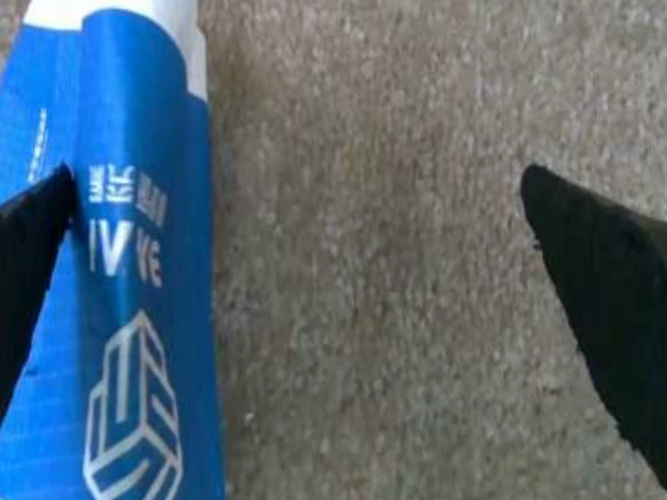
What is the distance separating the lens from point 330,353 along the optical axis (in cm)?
14.9

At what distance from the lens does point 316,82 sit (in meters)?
0.150

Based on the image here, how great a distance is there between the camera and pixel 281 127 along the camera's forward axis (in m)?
0.149

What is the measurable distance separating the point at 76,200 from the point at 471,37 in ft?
0.363

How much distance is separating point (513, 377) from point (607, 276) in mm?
54

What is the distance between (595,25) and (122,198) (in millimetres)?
135

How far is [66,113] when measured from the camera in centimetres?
11.8

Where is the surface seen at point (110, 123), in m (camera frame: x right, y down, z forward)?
(-0.048, -0.020, 0.112)

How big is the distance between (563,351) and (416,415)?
0.136ft

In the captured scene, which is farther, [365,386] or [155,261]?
[365,386]

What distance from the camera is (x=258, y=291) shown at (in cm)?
14.7

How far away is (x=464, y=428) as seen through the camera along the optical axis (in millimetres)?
152

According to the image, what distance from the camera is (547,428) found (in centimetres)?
15.5

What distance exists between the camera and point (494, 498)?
0.152 m

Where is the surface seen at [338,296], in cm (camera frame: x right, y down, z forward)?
(0.1, 0.9, 14.9)

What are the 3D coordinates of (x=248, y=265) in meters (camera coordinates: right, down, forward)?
(-0.023, 0.003, 0.147)

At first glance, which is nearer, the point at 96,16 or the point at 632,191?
the point at 96,16

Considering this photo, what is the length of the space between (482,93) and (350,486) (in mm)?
88

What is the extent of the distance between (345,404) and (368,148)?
0.051m

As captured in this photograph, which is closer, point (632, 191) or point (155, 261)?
point (155, 261)

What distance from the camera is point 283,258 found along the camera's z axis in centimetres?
14.8
